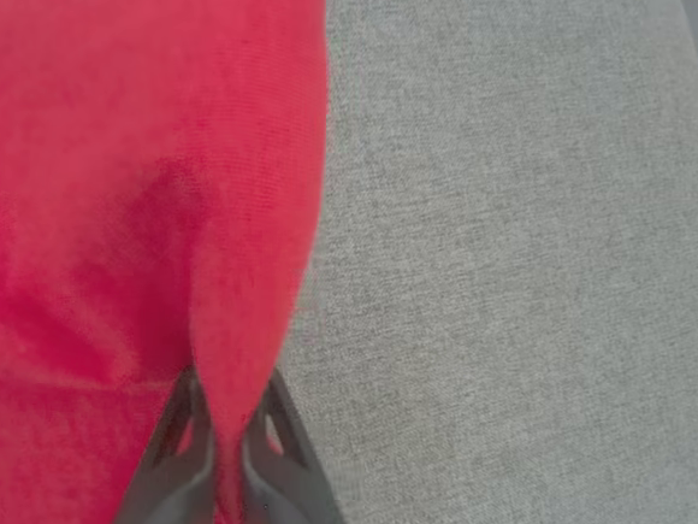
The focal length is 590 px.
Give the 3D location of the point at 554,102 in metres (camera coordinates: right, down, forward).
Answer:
(0.070, -0.055, 0.226)

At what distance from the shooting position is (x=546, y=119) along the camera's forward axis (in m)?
0.22

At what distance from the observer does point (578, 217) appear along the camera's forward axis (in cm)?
21.8

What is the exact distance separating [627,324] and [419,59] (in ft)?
0.37

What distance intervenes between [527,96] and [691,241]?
0.273ft

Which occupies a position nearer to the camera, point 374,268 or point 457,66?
point 374,268

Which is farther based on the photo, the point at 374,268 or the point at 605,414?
the point at 605,414

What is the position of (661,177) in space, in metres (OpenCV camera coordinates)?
(0.113, -0.030, 0.241)

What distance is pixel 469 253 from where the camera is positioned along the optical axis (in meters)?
0.20

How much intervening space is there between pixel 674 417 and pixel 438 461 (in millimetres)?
94

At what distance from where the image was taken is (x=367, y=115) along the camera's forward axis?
194mm

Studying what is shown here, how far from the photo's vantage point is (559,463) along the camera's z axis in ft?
0.64

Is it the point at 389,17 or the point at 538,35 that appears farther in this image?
the point at 538,35

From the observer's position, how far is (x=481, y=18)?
0.732 ft

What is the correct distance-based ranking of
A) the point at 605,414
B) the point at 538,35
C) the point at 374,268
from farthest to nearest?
1. the point at 538,35
2. the point at 605,414
3. the point at 374,268

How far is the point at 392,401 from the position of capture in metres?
0.18

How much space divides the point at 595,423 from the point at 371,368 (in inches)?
3.20

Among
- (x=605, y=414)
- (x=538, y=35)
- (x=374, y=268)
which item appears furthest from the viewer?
(x=538, y=35)

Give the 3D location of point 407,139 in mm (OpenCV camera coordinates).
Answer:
(18, -38, 198)

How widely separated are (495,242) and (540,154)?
0.04 metres

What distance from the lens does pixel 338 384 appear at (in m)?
0.17

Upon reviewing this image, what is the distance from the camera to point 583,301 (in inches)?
8.33

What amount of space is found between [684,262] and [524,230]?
0.07 metres
